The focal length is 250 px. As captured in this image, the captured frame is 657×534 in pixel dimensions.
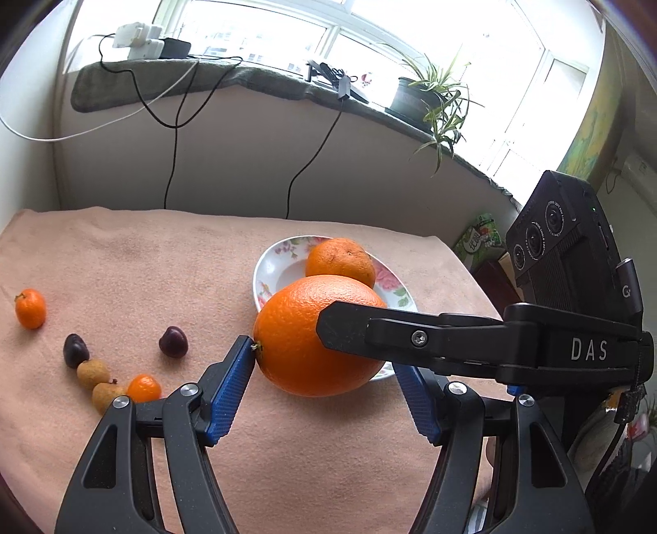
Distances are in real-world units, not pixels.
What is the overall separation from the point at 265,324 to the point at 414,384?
0.067 meters

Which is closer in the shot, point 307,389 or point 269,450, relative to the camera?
point 307,389

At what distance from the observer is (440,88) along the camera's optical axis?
417mm

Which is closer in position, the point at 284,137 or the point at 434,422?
the point at 434,422

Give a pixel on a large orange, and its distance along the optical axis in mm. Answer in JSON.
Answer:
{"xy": [304, 337], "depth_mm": 100}

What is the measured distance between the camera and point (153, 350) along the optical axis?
16.1 centimetres

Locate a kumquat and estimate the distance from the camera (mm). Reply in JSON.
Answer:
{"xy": [144, 388], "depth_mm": 124}

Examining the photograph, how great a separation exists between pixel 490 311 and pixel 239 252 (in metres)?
0.437

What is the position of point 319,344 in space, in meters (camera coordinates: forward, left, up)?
(0.099, 0.002, -0.029)

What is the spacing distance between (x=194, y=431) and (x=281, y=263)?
20.9 cm

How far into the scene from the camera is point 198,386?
74mm

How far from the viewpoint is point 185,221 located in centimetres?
27.5

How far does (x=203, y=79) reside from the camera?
0.868 feet

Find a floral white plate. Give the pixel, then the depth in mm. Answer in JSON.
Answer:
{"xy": [267, 267], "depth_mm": 239}

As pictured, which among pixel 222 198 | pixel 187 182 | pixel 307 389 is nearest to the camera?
pixel 307 389

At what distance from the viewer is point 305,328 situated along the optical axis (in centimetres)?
10.1

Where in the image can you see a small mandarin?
(30,308)

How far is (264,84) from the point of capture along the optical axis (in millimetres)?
310

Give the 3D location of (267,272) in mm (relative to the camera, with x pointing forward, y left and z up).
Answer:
(234, 53, 0)

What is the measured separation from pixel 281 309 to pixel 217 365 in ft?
0.120

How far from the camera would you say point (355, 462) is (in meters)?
0.154
